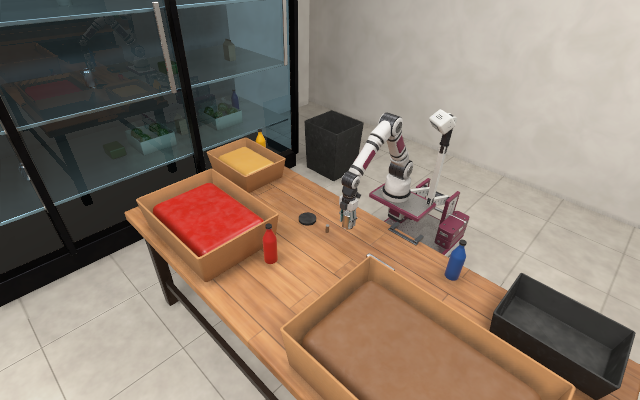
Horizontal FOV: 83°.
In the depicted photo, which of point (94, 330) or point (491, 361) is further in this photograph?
point (94, 330)

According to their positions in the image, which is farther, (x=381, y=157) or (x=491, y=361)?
(x=381, y=157)

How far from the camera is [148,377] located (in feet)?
6.820

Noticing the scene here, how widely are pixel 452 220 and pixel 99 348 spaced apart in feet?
8.159

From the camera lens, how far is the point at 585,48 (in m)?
3.050

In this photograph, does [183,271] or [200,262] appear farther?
[183,271]

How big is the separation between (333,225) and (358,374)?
3.134 ft

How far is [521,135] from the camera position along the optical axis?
3.686m

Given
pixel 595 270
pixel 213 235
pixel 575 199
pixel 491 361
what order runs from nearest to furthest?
pixel 491 361, pixel 213 235, pixel 595 270, pixel 575 199

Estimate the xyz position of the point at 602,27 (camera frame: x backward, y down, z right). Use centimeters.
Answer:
(-292.1, -138.6, 226.9)

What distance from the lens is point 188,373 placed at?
6.904ft

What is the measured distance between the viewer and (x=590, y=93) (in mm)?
3151

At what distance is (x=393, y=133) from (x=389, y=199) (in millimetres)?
526

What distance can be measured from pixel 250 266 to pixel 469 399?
105.4 cm

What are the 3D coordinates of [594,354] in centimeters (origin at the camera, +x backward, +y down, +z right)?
(-140.9, 59.9, 106.4)

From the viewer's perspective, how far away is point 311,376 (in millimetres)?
1219

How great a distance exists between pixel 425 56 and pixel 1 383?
4436 millimetres

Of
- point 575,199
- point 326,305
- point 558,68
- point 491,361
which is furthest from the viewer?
point 575,199

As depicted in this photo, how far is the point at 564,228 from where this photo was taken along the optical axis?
10.765 feet

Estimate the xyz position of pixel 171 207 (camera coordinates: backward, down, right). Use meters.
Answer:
(-1.862, 0.038, -0.760)

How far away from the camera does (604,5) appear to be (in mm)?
2860

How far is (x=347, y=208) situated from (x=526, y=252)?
2.056 metres

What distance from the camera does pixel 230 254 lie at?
5.470ft
